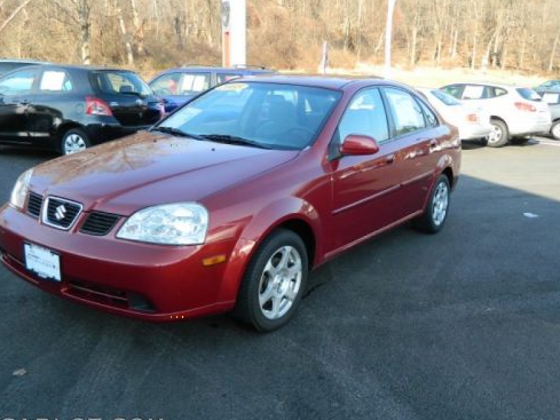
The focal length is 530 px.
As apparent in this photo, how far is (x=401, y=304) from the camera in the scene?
4077 mm

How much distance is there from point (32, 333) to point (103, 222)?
0.99 meters

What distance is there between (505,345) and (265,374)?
163 cm

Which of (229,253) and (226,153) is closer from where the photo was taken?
(229,253)

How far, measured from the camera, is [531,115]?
45.2 ft

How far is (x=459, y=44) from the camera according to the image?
58.2 meters

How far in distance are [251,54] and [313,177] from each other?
41.3m

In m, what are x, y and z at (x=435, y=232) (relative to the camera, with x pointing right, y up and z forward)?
(1.74, -0.25, 5.89)

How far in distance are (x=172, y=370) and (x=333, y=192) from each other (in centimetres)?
166

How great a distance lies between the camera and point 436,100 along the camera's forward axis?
42.0 ft

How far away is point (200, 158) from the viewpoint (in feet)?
12.2

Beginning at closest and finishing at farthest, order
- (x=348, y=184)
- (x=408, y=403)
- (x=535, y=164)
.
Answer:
(x=408, y=403), (x=348, y=184), (x=535, y=164)

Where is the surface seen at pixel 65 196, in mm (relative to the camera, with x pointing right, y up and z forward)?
(-1291, 85, 3304)

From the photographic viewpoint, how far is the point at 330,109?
418cm

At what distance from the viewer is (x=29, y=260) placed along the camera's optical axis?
3.38 m

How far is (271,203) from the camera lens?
3387 millimetres

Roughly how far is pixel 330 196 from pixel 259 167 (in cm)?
65

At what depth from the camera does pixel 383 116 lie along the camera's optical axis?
4780 millimetres

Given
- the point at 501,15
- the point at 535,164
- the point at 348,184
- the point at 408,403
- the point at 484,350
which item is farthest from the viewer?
the point at 501,15

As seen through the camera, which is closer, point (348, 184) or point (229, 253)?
point (229, 253)

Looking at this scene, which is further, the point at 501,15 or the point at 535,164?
the point at 501,15

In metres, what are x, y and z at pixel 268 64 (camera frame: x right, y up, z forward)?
(-0.93, 11.87, 43.32)

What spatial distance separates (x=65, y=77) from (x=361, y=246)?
595cm
